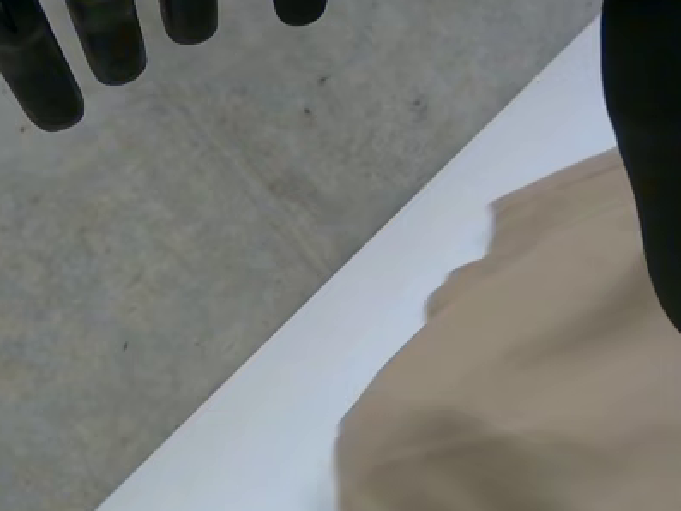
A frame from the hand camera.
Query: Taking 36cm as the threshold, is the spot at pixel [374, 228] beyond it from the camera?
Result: yes
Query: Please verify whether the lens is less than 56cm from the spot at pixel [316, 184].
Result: no
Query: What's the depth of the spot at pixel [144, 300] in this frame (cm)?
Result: approx. 67.6cm
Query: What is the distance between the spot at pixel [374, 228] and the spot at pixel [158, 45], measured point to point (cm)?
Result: approx. 30.5cm
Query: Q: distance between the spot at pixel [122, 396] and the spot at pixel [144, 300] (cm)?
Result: approx. 10.0cm
